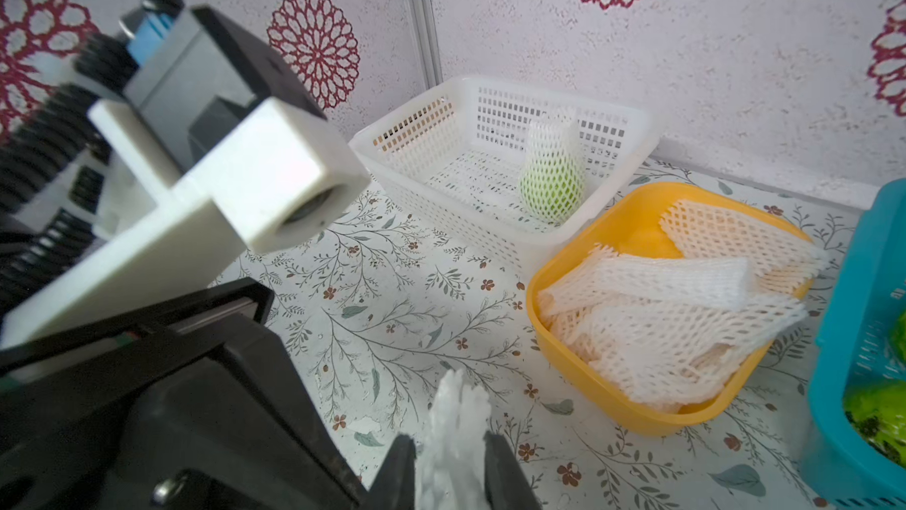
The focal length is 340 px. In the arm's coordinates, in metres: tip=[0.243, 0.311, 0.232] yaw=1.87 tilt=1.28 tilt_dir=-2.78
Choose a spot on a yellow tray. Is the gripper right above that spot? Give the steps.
Yellow tray: pixel (626, 228)
Spot straight below the gripper: (452, 455)
Gap right in the picture: about 0.172 m
Gap up in the picture: about 0.278 m
Picture right, in the arm's axes = (cos(yaw), sin(yaw)) = (cos(1.87), sin(1.87)) = (-0.295, 0.956)
Picture up, in the arm's axes = (-sin(yaw), cos(yaw)) = (-0.956, -0.295)
Move = gap right * picture right + gap up * picture up = 0.172 * (-0.295, 0.956) + 0.278 * (-0.956, -0.295) = (-0.317, 0.082) m
Goal = tip + move = (0.243, 0.311) + (-0.317, 0.082) = (-0.074, 0.393) m
Length of the move = sqrt((-0.317)^2 + 0.082^2) = 0.327 m
Lined up (within 0.02 m)? 0.327 >= 0.02, so no
